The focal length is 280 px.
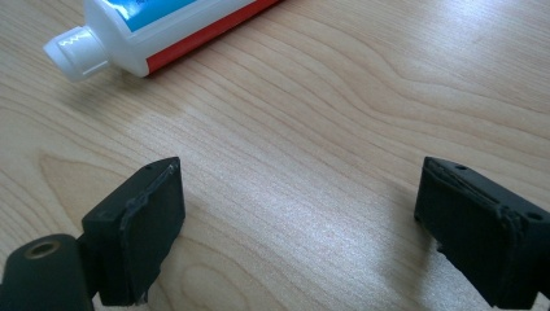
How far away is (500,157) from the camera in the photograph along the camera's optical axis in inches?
4.44

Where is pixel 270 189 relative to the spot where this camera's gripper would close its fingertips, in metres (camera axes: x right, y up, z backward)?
(-0.010, -0.007, 0.005)

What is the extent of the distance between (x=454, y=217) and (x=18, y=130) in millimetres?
167

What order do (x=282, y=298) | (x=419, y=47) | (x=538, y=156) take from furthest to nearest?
1. (x=419, y=47)
2. (x=538, y=156)
3. (x=282, y=298)

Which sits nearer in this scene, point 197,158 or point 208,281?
point 208,281

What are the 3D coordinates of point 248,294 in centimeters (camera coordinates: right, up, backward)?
(-0.8, -4.5, -9.1)

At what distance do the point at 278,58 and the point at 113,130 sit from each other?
3.24 inches

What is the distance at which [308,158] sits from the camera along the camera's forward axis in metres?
0.113

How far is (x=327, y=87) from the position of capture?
13.0 centimetres

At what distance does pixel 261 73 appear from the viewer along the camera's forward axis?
135 mm

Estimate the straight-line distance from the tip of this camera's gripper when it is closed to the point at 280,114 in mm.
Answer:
27

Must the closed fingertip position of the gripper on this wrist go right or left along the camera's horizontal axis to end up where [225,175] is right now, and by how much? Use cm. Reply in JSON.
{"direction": "left", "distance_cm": 2.8}

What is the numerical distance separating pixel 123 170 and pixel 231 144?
0.144ft

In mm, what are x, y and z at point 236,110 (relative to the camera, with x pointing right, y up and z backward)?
(-17, 20, -125)

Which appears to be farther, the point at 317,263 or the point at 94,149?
the point at 94,149

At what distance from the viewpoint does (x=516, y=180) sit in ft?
0.354

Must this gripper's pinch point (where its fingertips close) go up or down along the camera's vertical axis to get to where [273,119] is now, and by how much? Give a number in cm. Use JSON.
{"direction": "up", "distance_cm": 2.2}

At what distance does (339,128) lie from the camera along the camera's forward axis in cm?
12.0

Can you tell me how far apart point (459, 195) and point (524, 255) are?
0.056 feet

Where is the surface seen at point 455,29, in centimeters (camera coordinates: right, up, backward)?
(9.6, 6.7, -14.8)

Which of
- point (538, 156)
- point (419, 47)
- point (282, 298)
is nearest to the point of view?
point (282, 298)

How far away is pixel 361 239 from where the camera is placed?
0.323ft

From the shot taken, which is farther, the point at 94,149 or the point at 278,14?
the point at 278,14

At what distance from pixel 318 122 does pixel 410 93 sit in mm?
46

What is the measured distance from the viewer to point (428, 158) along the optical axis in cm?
8.5

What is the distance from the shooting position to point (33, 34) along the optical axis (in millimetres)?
150

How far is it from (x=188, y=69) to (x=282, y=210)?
83 millimetres
